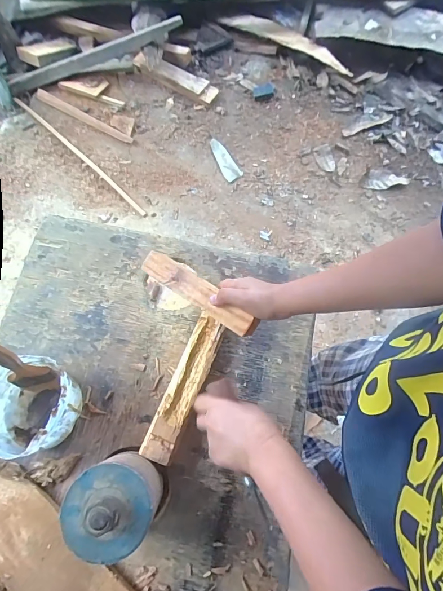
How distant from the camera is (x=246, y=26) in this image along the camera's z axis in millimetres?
1888

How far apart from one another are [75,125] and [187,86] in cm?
53.3

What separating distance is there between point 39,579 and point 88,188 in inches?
52.55

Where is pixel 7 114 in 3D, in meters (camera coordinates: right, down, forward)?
(-0.942, -0.796, 1.631)

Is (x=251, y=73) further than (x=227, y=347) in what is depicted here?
Yes

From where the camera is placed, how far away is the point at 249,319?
1.690ft

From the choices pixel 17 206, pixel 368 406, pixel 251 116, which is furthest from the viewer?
pixel 251 116

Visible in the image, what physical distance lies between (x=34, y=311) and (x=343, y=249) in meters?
1.206

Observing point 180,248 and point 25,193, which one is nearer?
point 180,248

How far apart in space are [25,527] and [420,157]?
1927mm

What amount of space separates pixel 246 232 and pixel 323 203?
1.190ft

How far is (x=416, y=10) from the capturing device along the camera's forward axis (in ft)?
5.770

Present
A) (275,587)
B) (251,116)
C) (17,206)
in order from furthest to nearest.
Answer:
(251,116)
(17,206)
(275,587)

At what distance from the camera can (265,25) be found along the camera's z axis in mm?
1880

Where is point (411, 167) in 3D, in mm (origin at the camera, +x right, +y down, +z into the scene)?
(857, -578, 1673)

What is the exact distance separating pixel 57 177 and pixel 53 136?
0.688 feet

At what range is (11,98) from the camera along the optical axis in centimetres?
164.3

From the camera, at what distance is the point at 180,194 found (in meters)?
1.521

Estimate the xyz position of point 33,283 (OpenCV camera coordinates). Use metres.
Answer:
(-0.332, -0.021, 0.655)

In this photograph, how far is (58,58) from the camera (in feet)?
5.592

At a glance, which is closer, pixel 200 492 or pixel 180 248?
pixel 200 492

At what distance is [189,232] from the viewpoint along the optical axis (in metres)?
1.476

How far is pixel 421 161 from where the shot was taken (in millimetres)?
1692
